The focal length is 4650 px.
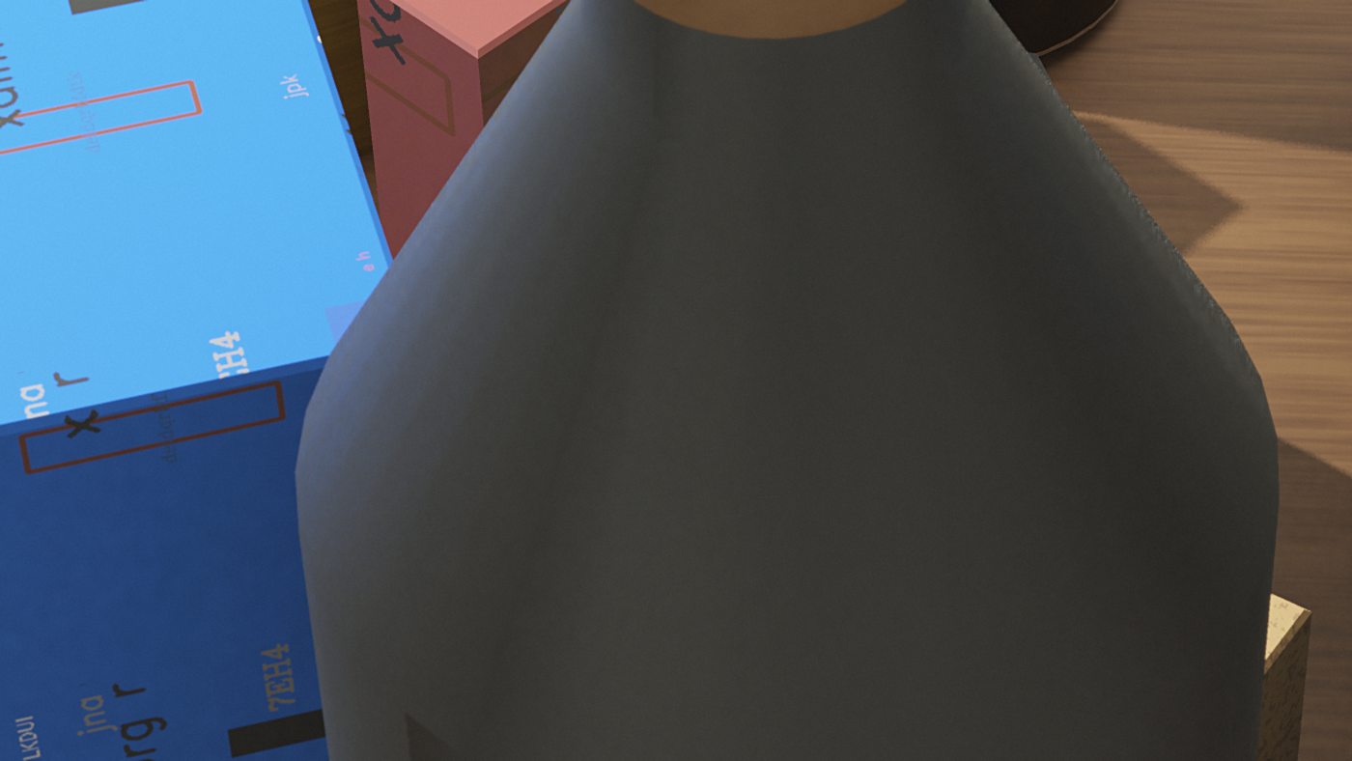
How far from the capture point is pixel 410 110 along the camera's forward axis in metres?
0.72

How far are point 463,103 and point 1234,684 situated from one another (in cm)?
31.7

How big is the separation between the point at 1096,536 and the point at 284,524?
111 mm

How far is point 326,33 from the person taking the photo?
0.76 meters

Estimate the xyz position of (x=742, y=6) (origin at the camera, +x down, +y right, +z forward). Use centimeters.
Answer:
(-2.9, 0.5, 35.9)

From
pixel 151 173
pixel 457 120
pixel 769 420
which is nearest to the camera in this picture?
pixel 769 420

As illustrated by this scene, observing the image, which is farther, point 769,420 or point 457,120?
point 457,120

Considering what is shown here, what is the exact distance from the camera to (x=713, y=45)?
14.27 inches

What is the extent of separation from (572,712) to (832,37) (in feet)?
0.21

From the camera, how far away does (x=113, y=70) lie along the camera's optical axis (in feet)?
1.60

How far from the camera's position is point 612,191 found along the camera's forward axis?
0.37 m

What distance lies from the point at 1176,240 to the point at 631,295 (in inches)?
15.89

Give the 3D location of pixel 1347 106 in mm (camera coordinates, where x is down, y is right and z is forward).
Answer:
(-47, 114, 790)

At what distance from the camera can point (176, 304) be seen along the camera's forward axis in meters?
0.46

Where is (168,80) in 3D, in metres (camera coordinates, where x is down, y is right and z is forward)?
(-0.031, -0.053, 0.485)

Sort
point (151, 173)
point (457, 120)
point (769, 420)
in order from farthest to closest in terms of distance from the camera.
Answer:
point (457, 120) > point (151, 173) > point (769, 420)

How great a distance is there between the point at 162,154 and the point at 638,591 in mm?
116

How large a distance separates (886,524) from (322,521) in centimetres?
5.6

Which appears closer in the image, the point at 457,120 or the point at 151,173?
the point at 151,173

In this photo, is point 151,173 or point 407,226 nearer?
point 151,173

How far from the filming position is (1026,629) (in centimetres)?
38.4

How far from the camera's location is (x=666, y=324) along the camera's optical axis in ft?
1.23

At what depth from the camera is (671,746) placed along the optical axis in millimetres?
384
